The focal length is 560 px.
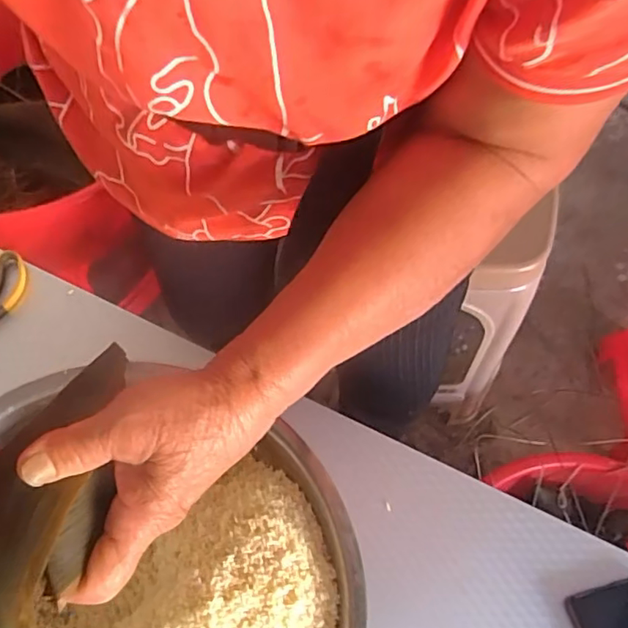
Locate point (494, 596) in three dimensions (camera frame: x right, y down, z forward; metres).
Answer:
(0.162, 0.259, 0.483)

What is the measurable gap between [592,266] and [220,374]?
1.25 m

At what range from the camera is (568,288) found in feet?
4.27

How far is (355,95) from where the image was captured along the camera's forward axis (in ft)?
0.85

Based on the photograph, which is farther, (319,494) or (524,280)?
(524,280)

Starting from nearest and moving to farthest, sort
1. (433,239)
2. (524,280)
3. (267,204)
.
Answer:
(433,239) < (267,204) < (524,280)

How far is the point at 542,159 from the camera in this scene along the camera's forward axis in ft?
0.98

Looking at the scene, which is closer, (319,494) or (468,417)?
(319,494)

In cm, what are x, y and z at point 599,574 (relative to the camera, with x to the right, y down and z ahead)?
(25.8, 24.2, 50.2)

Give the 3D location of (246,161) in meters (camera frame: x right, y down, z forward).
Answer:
(-0.041, -0.079, 0.336)

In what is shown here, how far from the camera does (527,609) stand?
478mm

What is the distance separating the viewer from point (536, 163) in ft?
0.98

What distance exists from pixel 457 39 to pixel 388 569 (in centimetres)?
41.7

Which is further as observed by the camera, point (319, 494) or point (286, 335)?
point (319, 494)

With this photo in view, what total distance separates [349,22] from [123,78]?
0.09m

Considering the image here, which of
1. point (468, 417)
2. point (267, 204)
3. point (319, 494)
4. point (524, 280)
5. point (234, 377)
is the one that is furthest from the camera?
point (468, 417)

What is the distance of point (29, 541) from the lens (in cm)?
20.9

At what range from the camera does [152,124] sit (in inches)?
12.98

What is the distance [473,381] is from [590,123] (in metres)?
0.75

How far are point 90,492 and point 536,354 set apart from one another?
1.11 meters

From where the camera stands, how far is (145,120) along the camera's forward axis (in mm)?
330

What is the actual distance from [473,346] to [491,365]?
80mm

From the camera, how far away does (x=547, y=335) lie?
1232 millimetres
